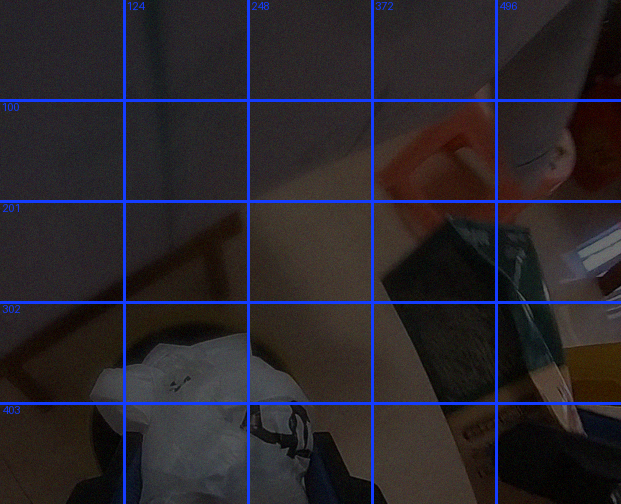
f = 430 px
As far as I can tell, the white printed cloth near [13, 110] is 6.2 cm from the camera.
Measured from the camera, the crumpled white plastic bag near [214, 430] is 9.8 cm away.
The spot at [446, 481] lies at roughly 68.4 cm from the camera.
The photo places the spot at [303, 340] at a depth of 70.1 cm.
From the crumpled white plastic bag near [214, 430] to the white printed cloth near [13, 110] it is 8.7 cm.
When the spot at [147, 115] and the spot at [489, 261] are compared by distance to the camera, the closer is the spot at [147, 115].
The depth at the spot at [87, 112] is 7.7 cm.
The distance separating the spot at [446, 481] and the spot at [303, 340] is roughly 38.4 cm.
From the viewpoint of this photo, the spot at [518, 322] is 11.2 cm away.
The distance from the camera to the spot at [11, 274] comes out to 9.9 cm.
